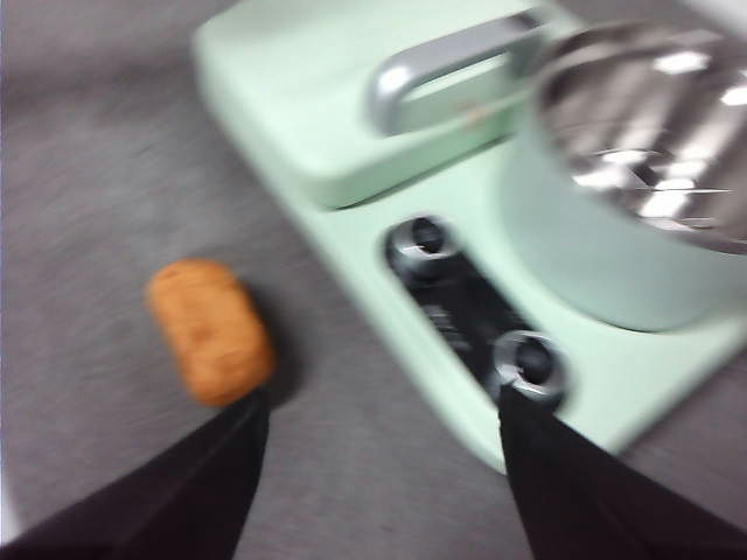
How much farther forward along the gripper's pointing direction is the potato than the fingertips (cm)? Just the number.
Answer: 15.2
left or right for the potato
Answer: left
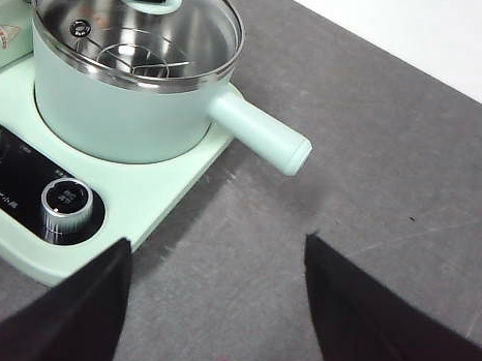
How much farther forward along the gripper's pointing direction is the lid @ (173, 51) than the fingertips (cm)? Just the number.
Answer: 31.7
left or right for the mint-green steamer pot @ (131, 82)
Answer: left
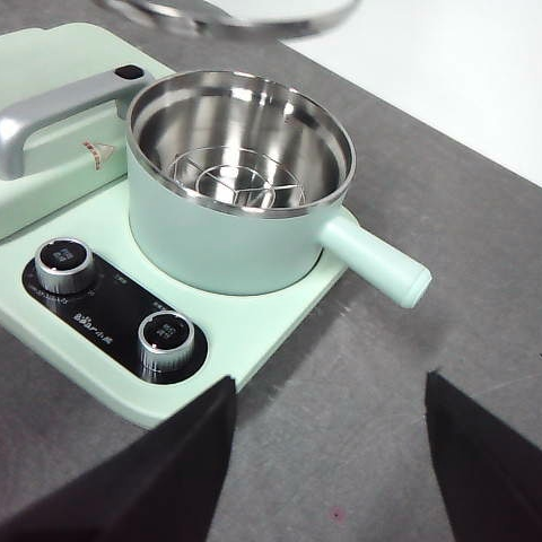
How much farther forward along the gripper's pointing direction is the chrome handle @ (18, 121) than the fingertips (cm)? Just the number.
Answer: 23.4
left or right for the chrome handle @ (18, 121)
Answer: left
